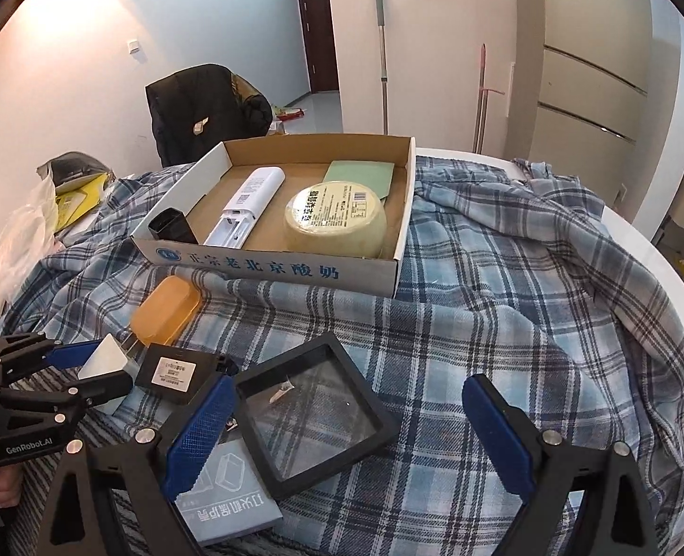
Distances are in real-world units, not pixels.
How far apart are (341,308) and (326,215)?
60mm

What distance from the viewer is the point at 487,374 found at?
0.150 metres

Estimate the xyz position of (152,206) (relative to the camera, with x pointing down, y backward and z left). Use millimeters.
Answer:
(-93, -301, 239)

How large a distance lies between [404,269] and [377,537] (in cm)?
17.8

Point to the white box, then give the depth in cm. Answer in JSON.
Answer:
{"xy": [105, 359], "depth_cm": 15.3}

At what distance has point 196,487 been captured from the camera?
93mm

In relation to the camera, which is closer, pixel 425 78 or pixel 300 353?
pixel 300 353

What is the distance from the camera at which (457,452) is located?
122 mm

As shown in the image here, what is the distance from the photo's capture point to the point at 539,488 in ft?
0.134

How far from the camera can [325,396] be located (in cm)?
15.2

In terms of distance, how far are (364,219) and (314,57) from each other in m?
4.398

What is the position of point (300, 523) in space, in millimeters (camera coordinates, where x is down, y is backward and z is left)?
(120, -104, 21)

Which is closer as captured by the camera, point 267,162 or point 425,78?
point 267,162

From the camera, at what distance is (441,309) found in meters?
0.167

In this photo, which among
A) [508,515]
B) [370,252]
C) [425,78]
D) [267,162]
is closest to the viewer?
[508,515]

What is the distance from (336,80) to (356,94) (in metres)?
2.764

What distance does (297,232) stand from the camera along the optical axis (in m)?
0.178

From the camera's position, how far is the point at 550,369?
0.134m

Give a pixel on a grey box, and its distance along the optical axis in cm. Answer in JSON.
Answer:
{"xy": [227, 502], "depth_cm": 9.2}
